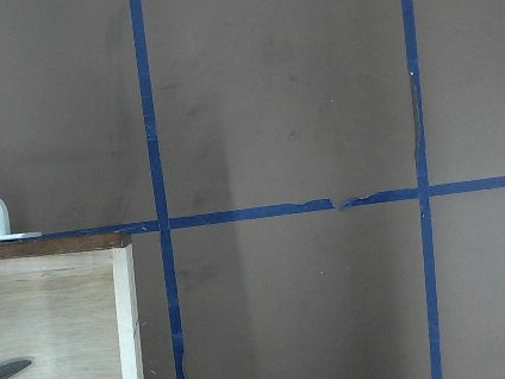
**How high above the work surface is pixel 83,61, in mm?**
0 mm

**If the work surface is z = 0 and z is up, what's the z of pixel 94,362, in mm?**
129 mm

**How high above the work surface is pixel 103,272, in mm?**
131 mm

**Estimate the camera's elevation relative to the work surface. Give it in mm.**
496 mm

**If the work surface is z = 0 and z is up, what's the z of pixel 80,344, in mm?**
128 mm

